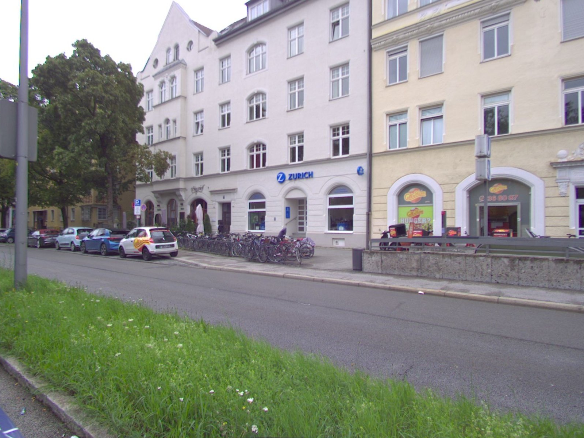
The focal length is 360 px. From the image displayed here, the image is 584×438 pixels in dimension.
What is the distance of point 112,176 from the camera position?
2721 cm

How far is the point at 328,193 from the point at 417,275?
40.6 feet

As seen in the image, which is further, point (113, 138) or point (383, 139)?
point (113, 138)

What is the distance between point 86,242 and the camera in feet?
68.1

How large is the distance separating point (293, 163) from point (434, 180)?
9.12 m

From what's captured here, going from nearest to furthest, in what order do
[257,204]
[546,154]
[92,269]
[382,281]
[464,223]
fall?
[382,281], [92,269], [546,154], [464,223], [257,204]

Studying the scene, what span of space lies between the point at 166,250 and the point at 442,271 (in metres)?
12.3

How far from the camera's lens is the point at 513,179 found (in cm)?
1694

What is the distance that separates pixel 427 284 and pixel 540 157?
10.2 meters

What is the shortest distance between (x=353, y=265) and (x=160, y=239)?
362 inches

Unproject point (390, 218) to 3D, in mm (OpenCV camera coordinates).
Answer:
(5275, -7, 19928)

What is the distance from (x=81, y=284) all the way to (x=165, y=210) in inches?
891

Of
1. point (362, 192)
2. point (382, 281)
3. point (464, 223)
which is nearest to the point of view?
point (382, 281)

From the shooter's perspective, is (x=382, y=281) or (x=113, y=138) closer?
(x=382, y=281)

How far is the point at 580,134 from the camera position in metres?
15.3

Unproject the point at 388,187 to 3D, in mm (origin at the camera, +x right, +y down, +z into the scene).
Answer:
(5200, -1643, 20047)

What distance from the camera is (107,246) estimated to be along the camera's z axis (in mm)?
19340

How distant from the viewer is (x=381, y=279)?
34.6 ft

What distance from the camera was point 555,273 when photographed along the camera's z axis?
29.0 ft

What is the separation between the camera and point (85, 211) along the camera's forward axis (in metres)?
43.7

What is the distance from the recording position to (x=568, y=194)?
15472mm

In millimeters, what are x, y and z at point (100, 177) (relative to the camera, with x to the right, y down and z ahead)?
(-13579, -2824, 25062)

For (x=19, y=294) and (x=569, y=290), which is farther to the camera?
(x=569, y=290)
